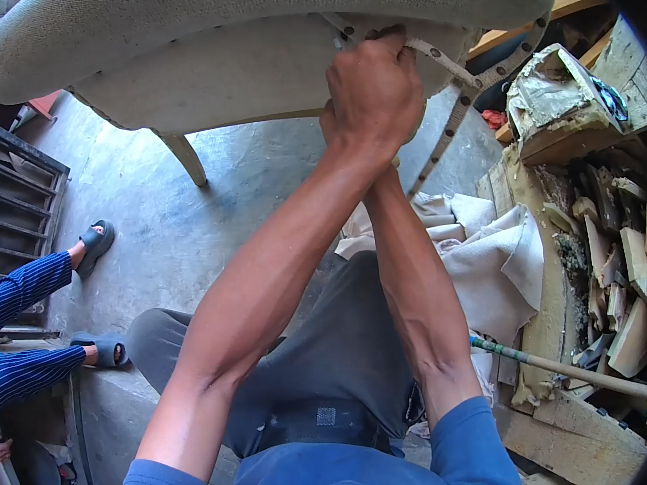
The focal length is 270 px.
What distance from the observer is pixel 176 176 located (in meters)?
0.825

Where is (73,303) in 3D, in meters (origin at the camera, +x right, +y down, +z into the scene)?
(-0.950, 0.224, 0.677)

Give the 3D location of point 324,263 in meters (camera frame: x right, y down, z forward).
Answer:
(0.002, 0.059, 0.765)

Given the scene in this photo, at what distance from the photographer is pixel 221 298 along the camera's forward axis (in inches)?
7.49

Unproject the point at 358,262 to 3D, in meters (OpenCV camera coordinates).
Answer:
(0.058, 0.032, 0.442)

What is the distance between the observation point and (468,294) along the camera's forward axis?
2.027ft

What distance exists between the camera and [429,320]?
26.1cm

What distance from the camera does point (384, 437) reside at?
36.3 centimetres

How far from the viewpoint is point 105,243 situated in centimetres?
71.3

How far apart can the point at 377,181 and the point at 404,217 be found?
4.7cm

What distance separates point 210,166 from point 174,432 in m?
0.850

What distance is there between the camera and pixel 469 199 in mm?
742

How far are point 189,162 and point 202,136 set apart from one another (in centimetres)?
26.6

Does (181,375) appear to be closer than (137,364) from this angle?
Yes

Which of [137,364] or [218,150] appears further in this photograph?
[218,150]

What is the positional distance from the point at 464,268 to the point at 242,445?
62.3 centimetres

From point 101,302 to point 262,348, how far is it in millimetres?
882

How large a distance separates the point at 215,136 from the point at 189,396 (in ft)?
2.996

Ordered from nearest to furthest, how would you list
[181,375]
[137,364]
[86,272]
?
[181,375], [137,364], [86,272]

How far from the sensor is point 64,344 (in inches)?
23.24

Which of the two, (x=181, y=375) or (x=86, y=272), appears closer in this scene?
(x=181, y=375)

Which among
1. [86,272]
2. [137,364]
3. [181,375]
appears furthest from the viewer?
[86,272]

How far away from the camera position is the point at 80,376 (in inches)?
19.42
